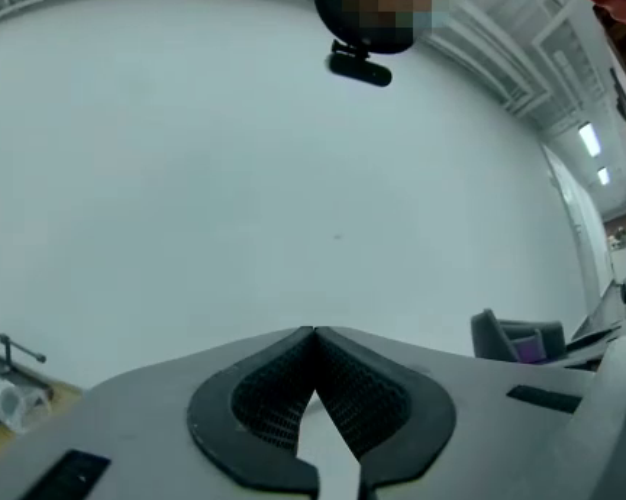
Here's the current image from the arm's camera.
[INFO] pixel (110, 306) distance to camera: 0.354 m
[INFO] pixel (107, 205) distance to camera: 0.387 m
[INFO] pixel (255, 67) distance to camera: 0.623 m
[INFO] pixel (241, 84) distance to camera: 0.584 m
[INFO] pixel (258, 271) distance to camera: 0.481 m
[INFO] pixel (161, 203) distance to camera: 0.435 m
